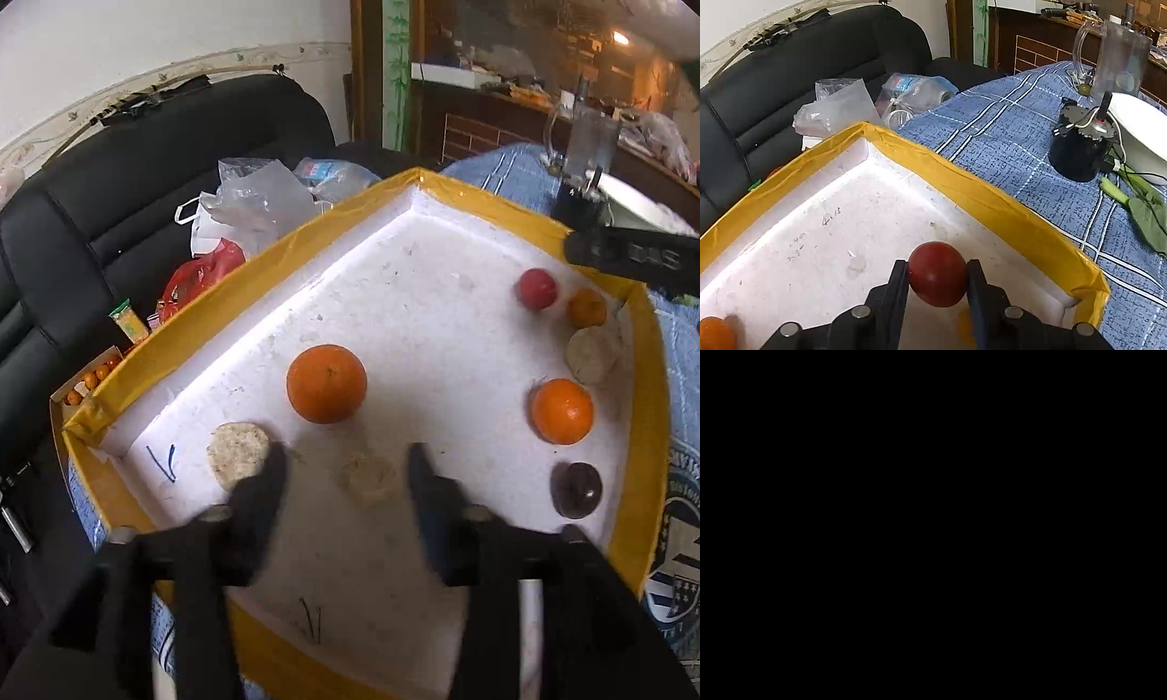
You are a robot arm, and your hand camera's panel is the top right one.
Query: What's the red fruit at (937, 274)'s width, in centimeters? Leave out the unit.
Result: 2.6
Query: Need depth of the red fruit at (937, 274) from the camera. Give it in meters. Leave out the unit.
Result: 0.095
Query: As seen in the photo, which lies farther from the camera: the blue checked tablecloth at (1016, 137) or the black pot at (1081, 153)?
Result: blue checked tablecloth
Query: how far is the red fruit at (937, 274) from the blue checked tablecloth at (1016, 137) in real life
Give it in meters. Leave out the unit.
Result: 0.178
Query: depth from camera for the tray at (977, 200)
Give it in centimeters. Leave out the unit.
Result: 14.1
